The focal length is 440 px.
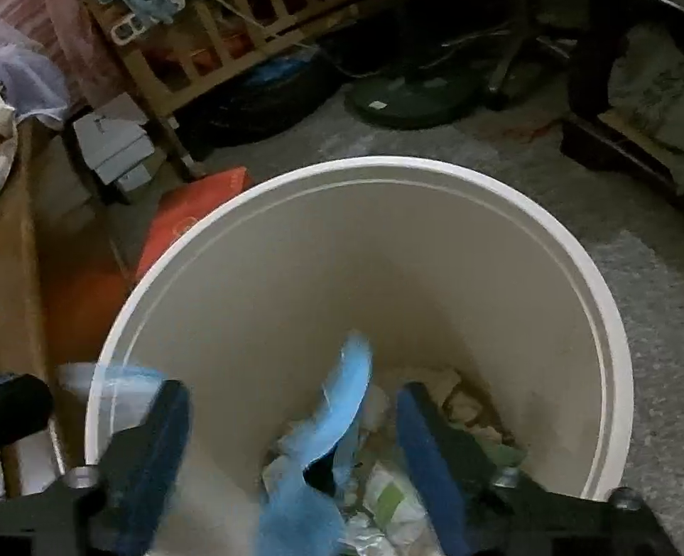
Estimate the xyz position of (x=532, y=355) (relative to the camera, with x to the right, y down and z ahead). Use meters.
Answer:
(0.120, 0.048, 0.254)

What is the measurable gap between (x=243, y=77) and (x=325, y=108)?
24.3 centimetres

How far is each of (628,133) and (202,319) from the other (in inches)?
30.93

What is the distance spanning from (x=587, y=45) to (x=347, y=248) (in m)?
0.700

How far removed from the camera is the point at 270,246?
28.1 cm

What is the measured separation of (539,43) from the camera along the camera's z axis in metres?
0.948

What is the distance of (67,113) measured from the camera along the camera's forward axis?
2.116 ft

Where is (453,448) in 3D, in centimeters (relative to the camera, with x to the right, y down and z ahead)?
(2.6, 3.8, 9.1)

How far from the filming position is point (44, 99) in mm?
602

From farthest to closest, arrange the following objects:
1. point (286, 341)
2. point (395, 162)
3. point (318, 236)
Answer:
1. point (286, 341)
2. point (318, 236)
3. point (395, 162)

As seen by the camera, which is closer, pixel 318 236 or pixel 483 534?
pixel 483 534

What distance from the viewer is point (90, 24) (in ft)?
3.513

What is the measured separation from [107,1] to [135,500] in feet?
3.182

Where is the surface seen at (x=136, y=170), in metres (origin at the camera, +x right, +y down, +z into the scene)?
(-0.538, -0.287, 1.043)

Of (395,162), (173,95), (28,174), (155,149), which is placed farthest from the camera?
(155,149)

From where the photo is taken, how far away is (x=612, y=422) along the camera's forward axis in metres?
0.141

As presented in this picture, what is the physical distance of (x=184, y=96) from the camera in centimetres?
93.7

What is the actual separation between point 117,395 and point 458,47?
1.180 metres

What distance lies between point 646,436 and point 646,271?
0.286 metres

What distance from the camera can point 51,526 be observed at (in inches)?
2.19

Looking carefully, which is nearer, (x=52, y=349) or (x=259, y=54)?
(x=52, y=349)

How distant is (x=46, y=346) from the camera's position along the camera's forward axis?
0.250 m

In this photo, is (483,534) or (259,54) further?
(259,54)
